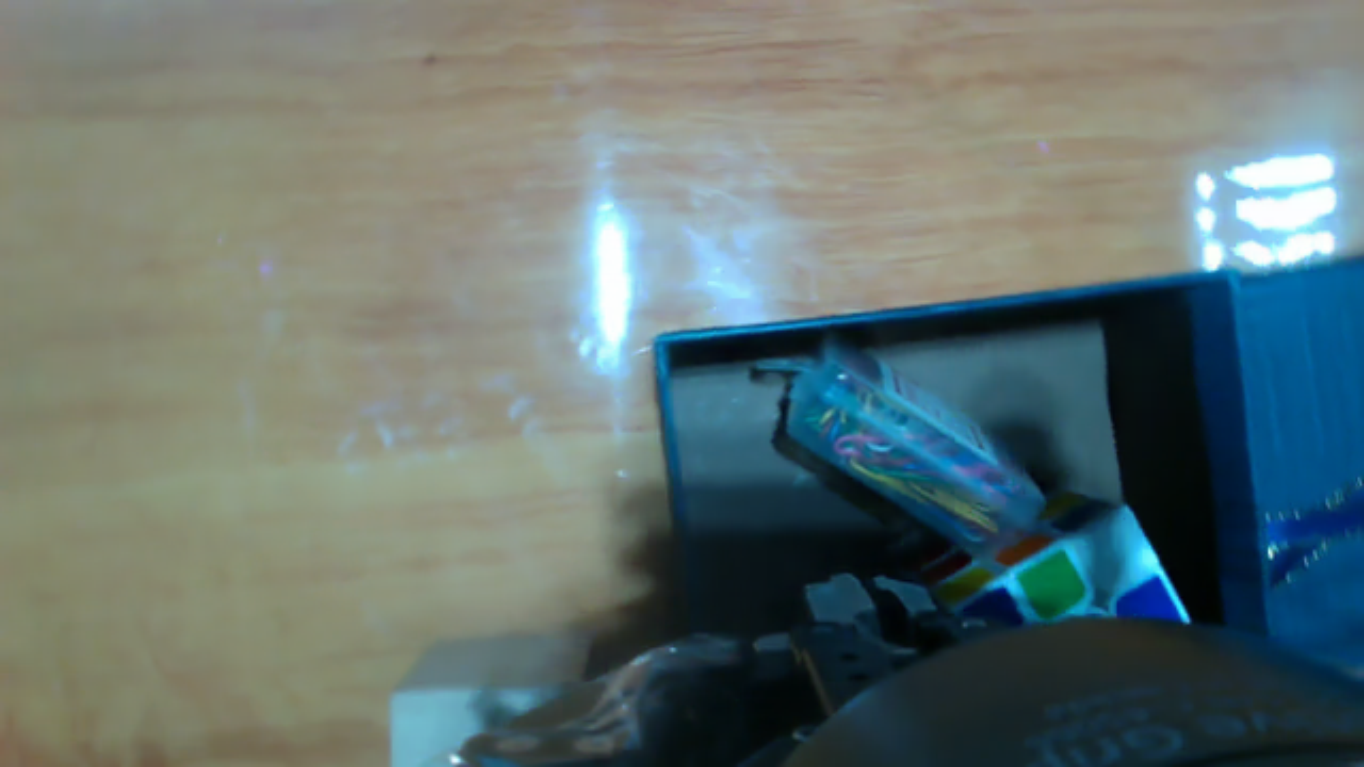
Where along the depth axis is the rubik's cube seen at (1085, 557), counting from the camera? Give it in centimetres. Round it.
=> 25 centimetres, roughly.
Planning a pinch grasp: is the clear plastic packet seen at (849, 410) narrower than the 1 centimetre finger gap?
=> no
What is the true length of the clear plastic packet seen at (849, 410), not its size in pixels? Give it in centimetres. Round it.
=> Best guess, 8 centimetres.
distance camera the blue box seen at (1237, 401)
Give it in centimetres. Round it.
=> That's 24 centimetres.
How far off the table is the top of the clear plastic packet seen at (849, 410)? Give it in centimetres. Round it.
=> It reaches 5 centimetres.
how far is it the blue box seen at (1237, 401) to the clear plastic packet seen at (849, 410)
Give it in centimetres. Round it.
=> They're about 9 centimetres apart.
